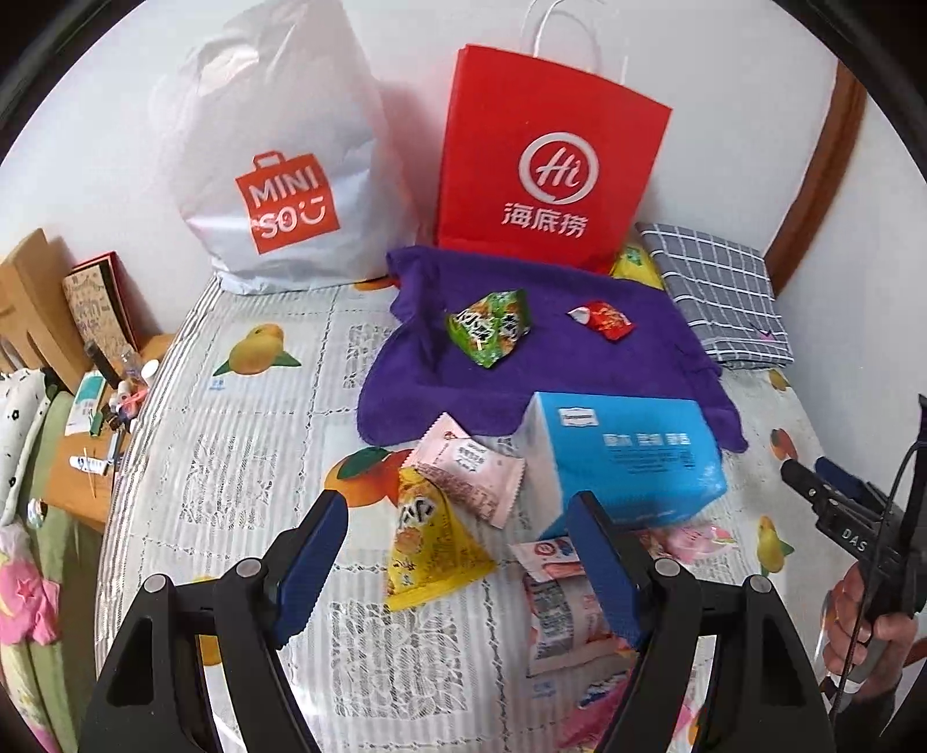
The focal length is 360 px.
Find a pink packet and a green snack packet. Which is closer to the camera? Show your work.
Pink packet: at (481, 479), depth ≈ 23.7 cm
Green snack packet: at (487, 331), depth ≈ 30.2 cm
Compare the depths: 23.7 < 30.2
Answer: pink packet
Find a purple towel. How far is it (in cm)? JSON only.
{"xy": [420, 377], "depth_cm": 25.7}
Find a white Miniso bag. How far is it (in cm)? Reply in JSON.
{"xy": [284, 174], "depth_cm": 24.3}
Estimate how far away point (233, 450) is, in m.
0.235
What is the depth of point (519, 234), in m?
0.366
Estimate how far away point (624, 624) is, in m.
0.064
